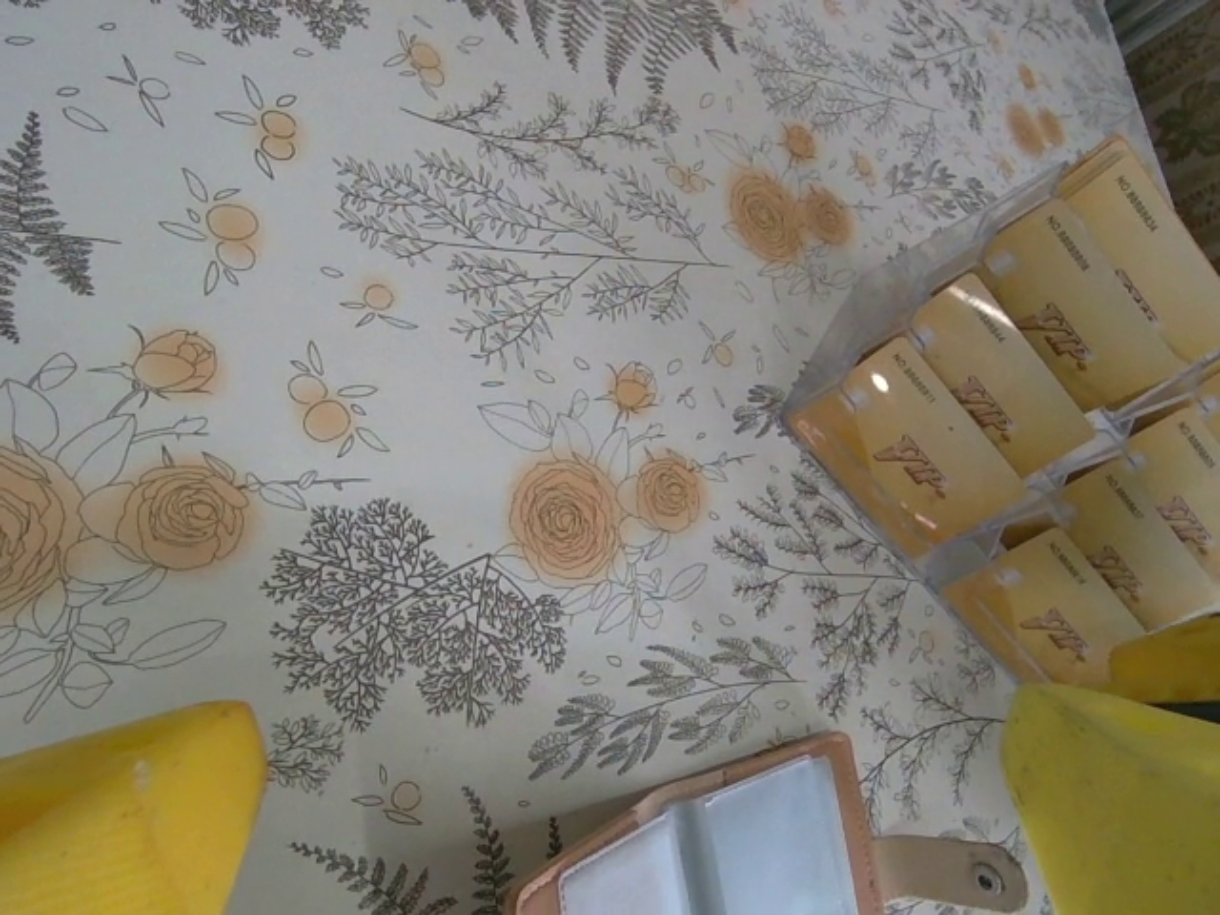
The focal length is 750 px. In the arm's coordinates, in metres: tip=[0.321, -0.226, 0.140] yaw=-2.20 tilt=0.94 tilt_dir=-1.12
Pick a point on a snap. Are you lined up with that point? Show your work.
Snap: at (944, 874)
Where the gripper would land if lowered vertically: (376, 728)
Offset right in the picture: about 0.186 m
Offset up in the picture: about -0.049 m
Picture right, in the arm's axes = (cos(yaw), sin(yaw)) = (cos(-2.20), sin(-2.20)) = (-0.589, -0.808)
Picture up, in the arm's axes = (-sin(yaw), cos(yaw)) = (0.808, -0.589)
Move = offset right * picture right + offset up * picture up = 0.186 * (-0.589, -0.808) + (-0.049) * (0.808, -0.589) = (-0.149, -0.121) m
Goal = tip + move = (0.321, -0.226) + (-0.149, -0.121) = (0.172, -0.347) m
Distance to move = sqrt((-0.149)^2 + (-0.121)^2) = 0.192 m
Lined up (within 0.02 m)? 0.192 >= 0.02, so no
